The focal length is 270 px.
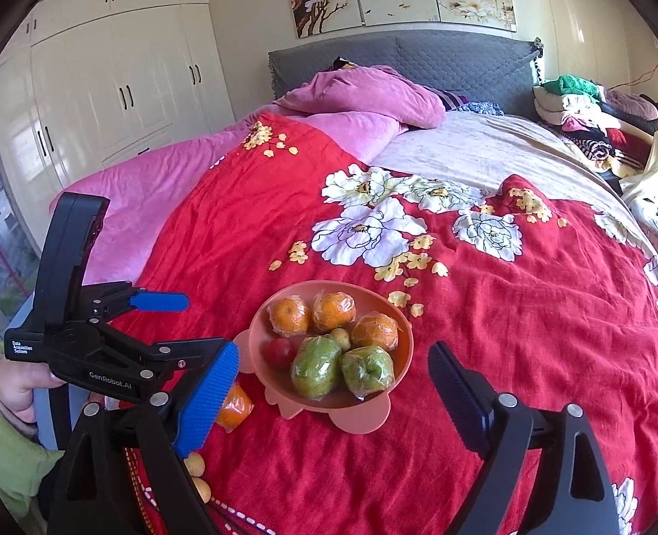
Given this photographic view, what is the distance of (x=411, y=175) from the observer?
1.652 feet

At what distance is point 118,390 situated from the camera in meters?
0.10

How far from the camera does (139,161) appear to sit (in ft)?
1.32

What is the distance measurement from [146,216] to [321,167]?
0.33m

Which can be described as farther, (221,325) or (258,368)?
(221,325)

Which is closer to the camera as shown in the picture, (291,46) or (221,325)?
(221,325)

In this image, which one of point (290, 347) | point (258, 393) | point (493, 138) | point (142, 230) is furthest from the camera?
point (493, 138)

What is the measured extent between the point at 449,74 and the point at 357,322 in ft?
6.32

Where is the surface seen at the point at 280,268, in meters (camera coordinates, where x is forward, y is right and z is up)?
(0.335, -0.061, -0.002)

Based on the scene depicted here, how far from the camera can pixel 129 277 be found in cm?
34.6

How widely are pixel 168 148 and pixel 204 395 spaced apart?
53.9cm

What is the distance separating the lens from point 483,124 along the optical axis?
0.96m

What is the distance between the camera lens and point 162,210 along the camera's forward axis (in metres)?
0.38

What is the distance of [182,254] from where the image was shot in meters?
0.37

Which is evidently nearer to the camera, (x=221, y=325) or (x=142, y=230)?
(x=221, y=325)

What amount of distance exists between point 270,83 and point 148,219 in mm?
2356

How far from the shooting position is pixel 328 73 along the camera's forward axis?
827mm

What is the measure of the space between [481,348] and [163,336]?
34.8 centimetres

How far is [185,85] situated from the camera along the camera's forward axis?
182.2 cm

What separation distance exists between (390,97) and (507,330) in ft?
2.74

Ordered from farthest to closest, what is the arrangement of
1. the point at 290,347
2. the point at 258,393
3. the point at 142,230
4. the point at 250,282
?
the point at 142,230 → the point at 250,282 → the point at 290,347 → the point at 258,393

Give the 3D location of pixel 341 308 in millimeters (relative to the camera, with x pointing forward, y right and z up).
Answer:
(246, 12, -37)

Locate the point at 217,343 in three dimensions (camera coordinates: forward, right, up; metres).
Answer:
(0.161, -0.074, -0.049)
